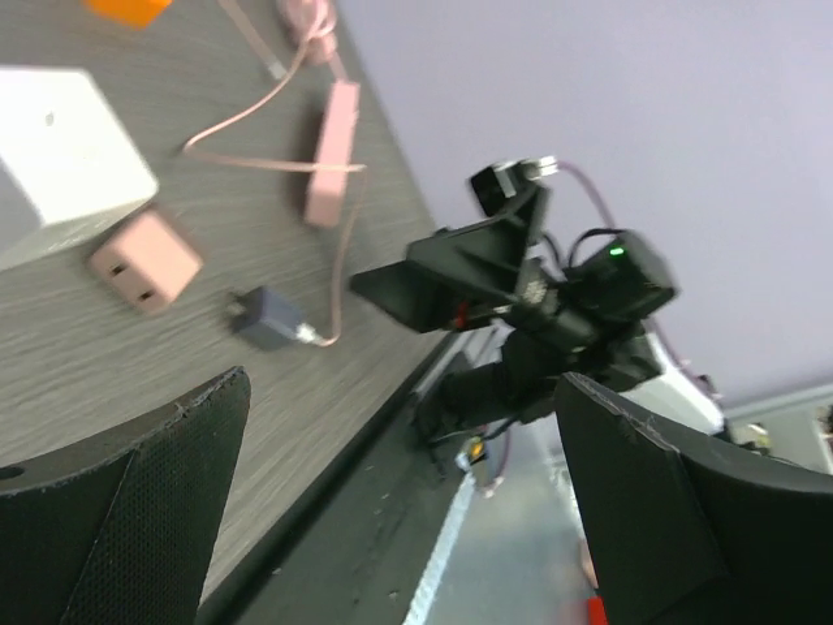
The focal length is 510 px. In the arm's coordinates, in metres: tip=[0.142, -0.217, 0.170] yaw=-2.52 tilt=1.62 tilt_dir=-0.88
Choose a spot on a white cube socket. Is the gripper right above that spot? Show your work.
White cube socket: pixel (73, 172)
Spot straight below the gripper: (81, 506)
Offset right in the picture ≈ -0.085 m
Offset up in the picture ≈ 0.086 m
Picture right, in the arm's axes = (cos(yaw), sin(yaw)) = (cos(-2.52), sin(-2.52)) = (-0.813, -0.582)
Picture up, in the arm's axes = (-sin(yaw), cos(yaw)) = (0.582, -0.813)
Move = offset right × picture right + offset up × picture up = -0.085 × (-0.813, -0.582) + 0.086 × (0.582, -0.813) = (0.119, -0.020) m
New position = tip + move = (0.142, -0.217) + (0.119, -0.020) = (0.261, -0.237) m
Length of the move = √(0.119² + (-0.020)²) = 0.121 m
Lined up (within 0.02 m)? 0.121 ≥ 0.02, so no
